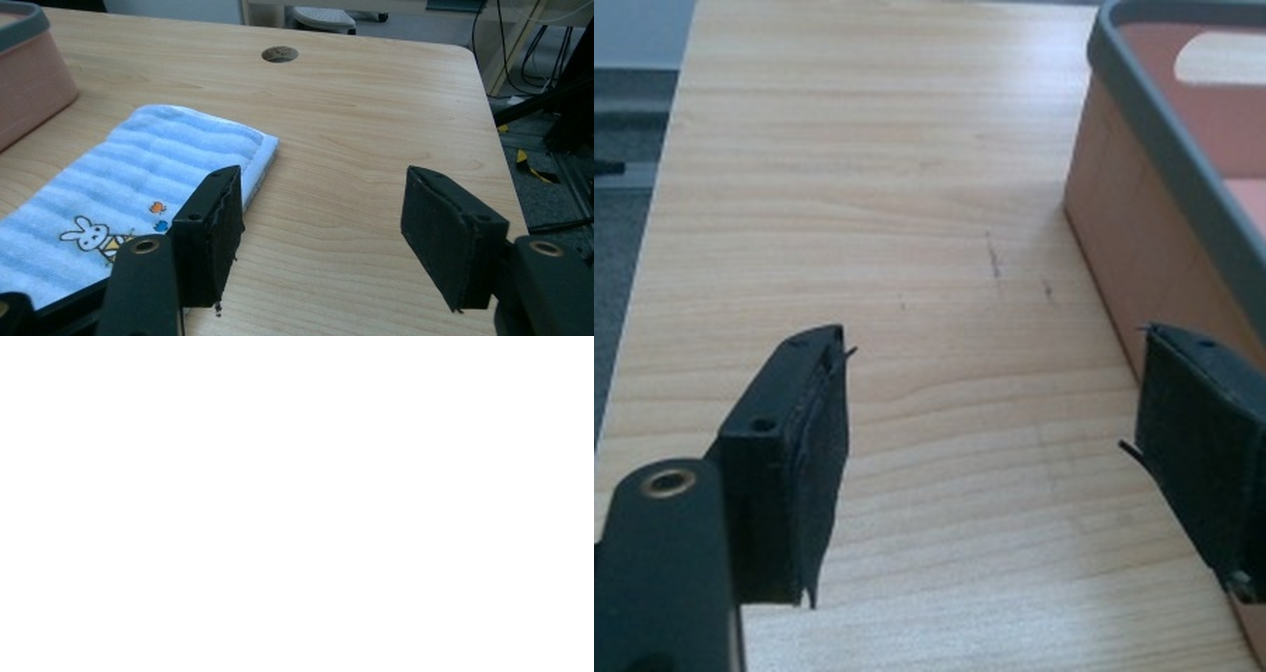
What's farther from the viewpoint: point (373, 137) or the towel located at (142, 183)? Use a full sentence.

Of point (373, 137) and the towel located at (142, 183), the more distant from the viewpoint is point (373, 137).

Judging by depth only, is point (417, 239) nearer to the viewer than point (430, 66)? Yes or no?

Yes

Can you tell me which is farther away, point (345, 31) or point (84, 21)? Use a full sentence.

Of point (345, 31) and point (84, 21), the more distant from the viewpoint is point (345, 31).

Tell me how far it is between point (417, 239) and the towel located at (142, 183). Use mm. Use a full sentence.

The towel located at (142, 183) lies at a distance from point (417, 239) of about 198 mm.

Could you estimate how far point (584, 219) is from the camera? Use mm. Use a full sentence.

Looking through the camera, point (584, 219) is about 896 mm away.

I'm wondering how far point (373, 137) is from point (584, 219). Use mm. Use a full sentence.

Measured in 3D, the distance from point (584, 219) to point (373, 137) is 1011 mm.

